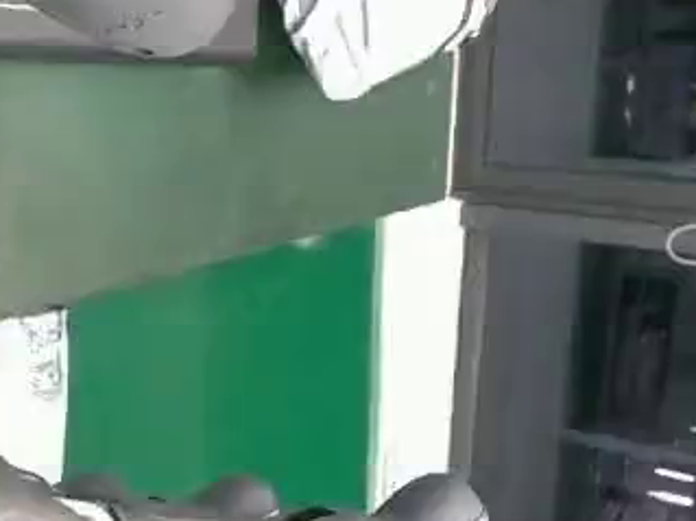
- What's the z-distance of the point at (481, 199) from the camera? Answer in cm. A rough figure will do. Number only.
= 255
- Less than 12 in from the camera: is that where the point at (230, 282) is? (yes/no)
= no
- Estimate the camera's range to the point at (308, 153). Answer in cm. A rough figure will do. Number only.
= 63
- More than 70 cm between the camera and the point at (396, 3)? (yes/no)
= no
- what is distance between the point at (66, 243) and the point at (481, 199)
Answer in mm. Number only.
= 2173
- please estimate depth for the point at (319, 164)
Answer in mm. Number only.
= 647
